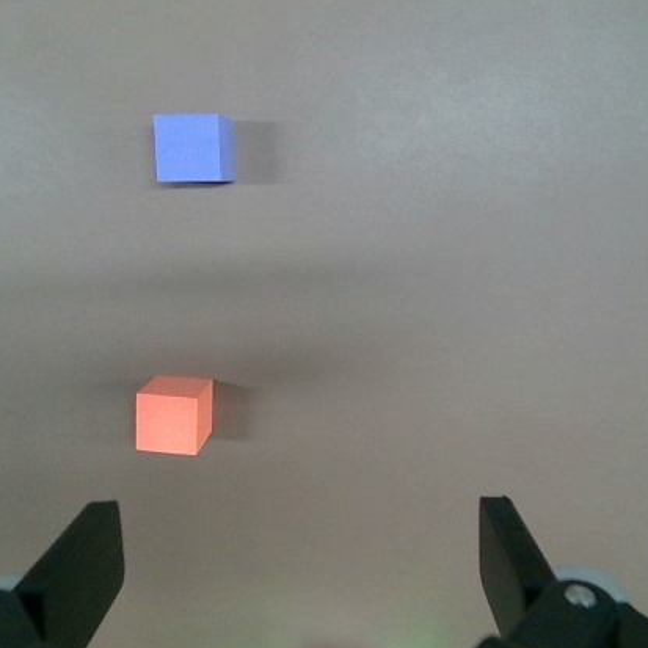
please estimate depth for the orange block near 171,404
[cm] The depth is 59.5 centimeters.
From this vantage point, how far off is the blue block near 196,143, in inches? 21.5 inches.
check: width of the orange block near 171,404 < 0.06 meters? no
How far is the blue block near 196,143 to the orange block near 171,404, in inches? Straight line: 9.9 inches.
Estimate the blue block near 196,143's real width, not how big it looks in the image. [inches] Somewhere near 2.8 inches.
